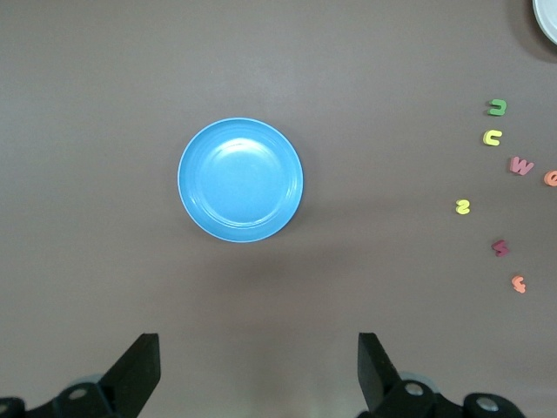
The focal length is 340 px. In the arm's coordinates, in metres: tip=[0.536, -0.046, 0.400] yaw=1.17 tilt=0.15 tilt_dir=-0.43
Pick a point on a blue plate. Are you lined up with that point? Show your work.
Blue plate: at (240, 178)
Spot straight below the gripper: (275, 193)
Gap right in the picture: about -0.055 m
Gap up in the picture: about 0.025 m
Picture right, in the arm's axes = (cos(yaw), sin(yaw)) = (cos(1.17), sin(1.17)) = (0.390, 0.921)
Picture up, in the arm's axes = (-sin(yaw), cos(yaw)) = (-0.921, 0.390)
Move = gap right * picture right + gap up * picture up = -0.055 * (0.390, 0.921) + 0.025 * (-0.921, 0.390) = (-0.044, -0.041) m
Target = tip + move = (0.536, -0.046) + (-0.044, -0.041) = (0.492, -0.087) m
Length of the move = sqrt((-0.044)^2 + (-0.041)^2) = 0.060 m
Lined up (within 0.02 m)? 0.060 >= 0.02, so no
